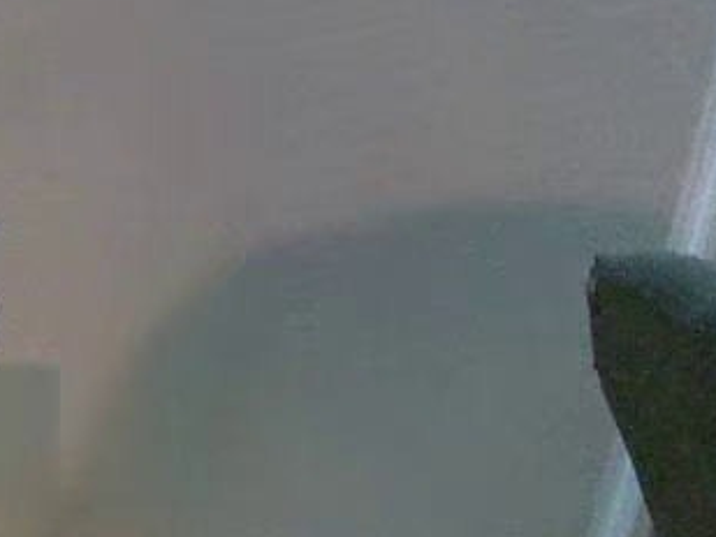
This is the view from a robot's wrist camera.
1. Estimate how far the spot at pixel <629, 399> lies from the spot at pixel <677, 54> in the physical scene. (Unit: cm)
12
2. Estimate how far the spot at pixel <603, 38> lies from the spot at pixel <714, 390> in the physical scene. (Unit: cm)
13
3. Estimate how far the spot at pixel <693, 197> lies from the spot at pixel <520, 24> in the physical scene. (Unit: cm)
5
